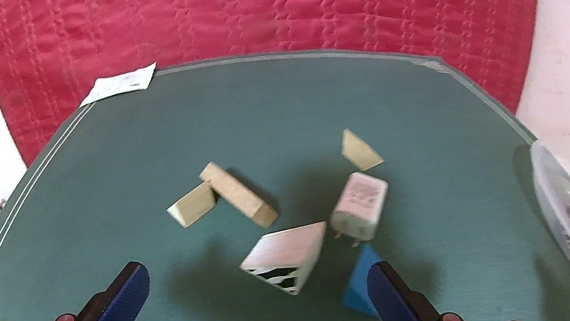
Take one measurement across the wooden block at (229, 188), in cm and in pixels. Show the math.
Real size ≈ 6.4 cm
Edge pixels: (204, 168), (272, 222)
Apparent size = sqrt((272 - 204)^2 + (222 - 168)^2) = 87 px
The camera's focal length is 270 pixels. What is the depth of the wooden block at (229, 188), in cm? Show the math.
Depth = focal length * real size / apparent size = 270 * 6.4 / 87 = 19.9 cm
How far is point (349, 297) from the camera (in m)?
0.132
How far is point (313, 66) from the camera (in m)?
0.413
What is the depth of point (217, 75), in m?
0.411
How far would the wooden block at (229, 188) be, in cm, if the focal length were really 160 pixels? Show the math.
Depth = focal length * real size / apparent size = 160 * 6.4 / 87 = 11.8 cm
